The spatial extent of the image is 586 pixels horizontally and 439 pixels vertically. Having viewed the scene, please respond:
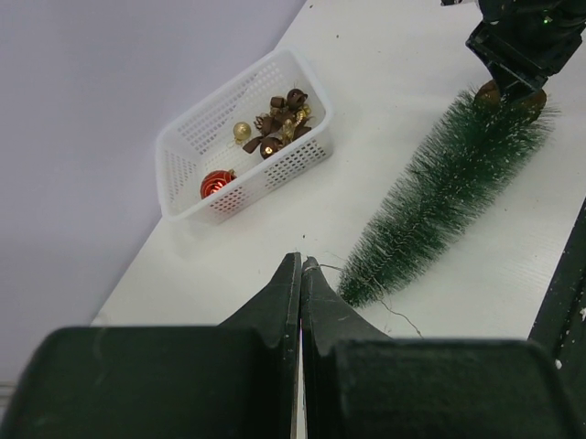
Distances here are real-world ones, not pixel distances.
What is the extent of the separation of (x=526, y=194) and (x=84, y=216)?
29.51 inches

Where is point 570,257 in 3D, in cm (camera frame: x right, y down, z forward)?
(32.0, 4.4, 41.5)

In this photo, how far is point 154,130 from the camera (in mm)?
740

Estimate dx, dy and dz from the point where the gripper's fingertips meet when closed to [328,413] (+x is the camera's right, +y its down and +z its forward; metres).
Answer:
(0.003, 0.007, -0.101)

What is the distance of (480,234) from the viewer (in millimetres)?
472

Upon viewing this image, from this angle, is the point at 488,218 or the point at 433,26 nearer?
the point at 488,218

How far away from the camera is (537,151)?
48.6cm

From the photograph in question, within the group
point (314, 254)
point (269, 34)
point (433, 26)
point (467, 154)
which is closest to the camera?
point (467, 154)

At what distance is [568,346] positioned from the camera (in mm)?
379

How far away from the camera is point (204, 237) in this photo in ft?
2.32

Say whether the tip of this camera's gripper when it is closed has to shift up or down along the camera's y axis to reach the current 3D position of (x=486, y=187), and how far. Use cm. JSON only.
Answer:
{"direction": "up", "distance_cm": 6.2}

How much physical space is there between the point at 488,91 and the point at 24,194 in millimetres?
746

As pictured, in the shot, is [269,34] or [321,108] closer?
[321,108]

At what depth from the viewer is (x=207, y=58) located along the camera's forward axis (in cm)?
78.1

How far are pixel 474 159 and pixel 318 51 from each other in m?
0.50

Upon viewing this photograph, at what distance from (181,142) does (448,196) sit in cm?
55.9

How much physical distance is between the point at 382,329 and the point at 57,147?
61.6 centimetres

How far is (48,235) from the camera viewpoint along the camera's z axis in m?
0.65

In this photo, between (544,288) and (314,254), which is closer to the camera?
(544,288)

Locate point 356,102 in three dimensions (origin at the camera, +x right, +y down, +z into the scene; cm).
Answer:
(11.3, -22.4, 68.2)

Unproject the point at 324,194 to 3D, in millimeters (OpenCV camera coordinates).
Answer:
(47, -45, 620)

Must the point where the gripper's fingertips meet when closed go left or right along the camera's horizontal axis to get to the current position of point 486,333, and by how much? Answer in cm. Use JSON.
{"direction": "right", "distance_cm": 22.3}

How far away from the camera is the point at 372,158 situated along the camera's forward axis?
60.8cm

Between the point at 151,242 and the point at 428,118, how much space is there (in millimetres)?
609

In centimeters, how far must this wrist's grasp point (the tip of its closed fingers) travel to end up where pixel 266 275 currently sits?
46.0

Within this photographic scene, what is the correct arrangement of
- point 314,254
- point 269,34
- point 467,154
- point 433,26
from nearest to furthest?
point 467,154, point 314,254, point 433,26, point 269,34

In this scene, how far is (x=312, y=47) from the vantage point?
2.709 ft
